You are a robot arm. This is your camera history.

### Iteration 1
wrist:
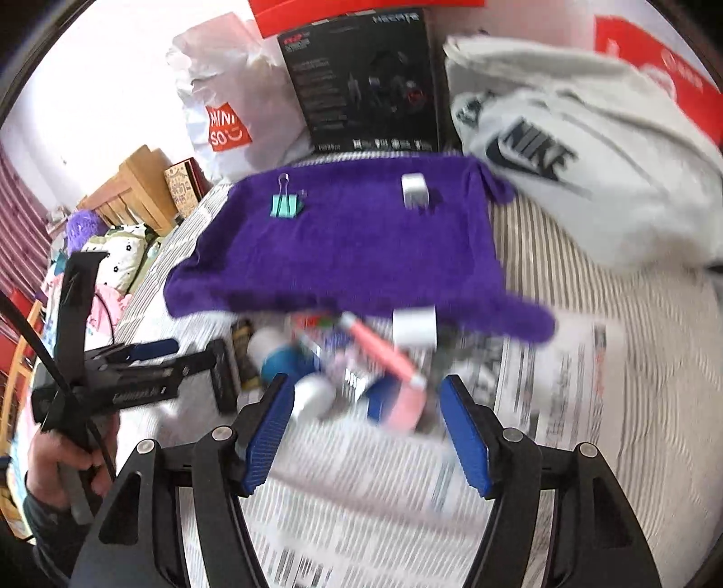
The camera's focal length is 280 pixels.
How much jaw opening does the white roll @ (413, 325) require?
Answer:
3.2 centimetres

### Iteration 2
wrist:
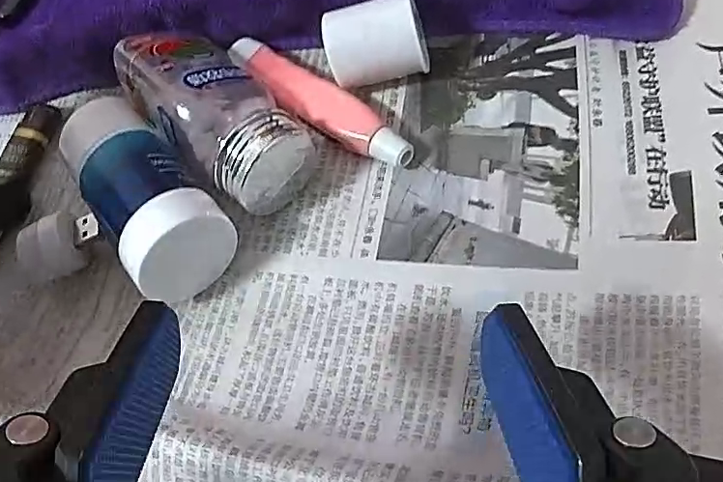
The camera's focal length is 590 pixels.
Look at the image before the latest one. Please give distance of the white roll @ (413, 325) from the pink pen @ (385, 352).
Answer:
3.0 centimetres
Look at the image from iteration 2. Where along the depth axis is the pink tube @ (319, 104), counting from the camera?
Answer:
19.8 centimetres
